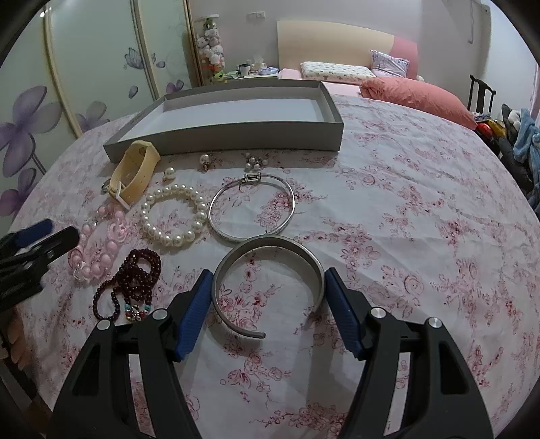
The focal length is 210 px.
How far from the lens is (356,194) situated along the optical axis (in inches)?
6.65

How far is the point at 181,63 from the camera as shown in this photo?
4.658 feet

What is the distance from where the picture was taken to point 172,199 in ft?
0.594

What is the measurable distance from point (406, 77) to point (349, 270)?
2394mm

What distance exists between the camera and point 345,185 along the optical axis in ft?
0.579

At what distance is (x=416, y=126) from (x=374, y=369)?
0.377 metres

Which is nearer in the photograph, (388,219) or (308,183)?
(388,219)

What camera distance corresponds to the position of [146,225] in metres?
0.153

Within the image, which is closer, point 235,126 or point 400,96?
point 235,126

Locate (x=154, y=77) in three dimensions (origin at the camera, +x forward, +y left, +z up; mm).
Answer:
(1114, 870, 1068)

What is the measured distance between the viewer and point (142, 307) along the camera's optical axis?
4.47 inches

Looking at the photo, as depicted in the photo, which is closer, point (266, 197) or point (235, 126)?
point (266, 197)

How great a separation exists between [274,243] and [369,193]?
9.8cm

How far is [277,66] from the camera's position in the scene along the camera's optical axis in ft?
5.554

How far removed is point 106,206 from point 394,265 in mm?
271

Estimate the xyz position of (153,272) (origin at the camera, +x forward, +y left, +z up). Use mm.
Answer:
(130, 83, -38)

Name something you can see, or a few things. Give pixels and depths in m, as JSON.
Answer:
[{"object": "silver cuff", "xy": [270, 266], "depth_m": 0.133}, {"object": "grey tray", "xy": [236, 134], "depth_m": 0.206}, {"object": "bench", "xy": [421, 236], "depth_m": 0.135}]

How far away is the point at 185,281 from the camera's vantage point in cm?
12.8
